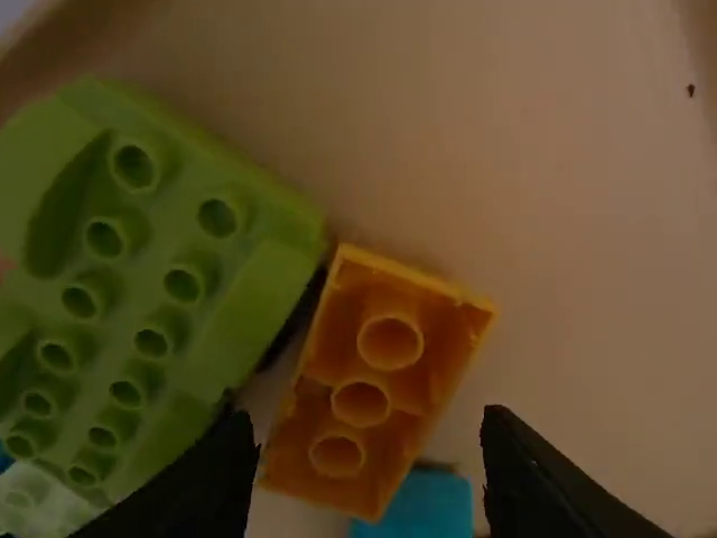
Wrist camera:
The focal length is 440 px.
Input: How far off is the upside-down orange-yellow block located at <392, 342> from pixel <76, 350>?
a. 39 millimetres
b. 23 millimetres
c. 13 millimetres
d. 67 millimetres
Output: d.
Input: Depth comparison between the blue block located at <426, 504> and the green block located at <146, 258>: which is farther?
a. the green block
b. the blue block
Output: b.
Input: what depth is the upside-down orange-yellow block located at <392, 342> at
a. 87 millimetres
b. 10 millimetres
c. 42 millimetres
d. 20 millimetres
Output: a.
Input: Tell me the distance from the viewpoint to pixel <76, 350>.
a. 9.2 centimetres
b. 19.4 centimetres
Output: a.
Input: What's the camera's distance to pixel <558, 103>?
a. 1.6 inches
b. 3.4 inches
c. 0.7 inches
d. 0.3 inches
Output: b.
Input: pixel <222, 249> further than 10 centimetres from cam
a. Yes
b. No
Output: b.
